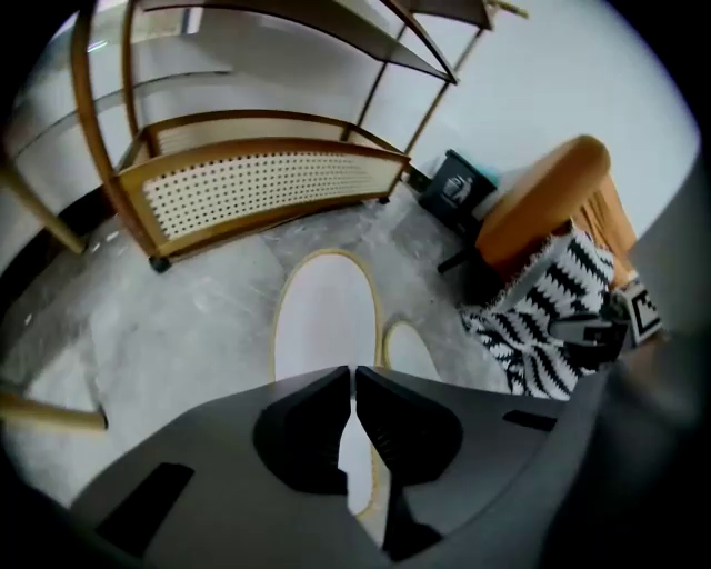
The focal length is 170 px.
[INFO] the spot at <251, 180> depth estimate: 8.2 inches
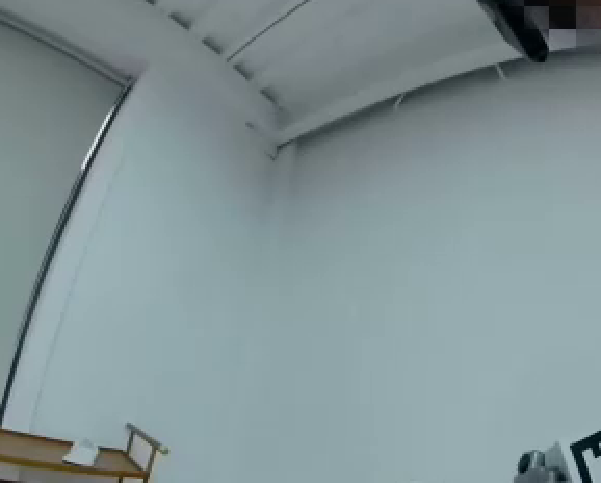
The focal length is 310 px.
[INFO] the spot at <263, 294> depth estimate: 68.6 inches
